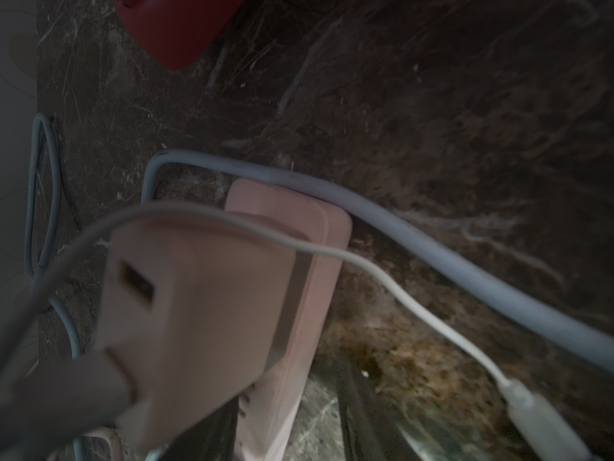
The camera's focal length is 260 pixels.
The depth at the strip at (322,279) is 3.5 inches.
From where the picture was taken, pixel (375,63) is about 3.8 inches away.
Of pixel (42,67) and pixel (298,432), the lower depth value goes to pixel (298,432).
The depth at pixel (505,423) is 3.2 inches.
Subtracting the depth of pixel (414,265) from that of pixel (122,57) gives 3.7 inches.
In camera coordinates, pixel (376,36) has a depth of 3.7 inches.
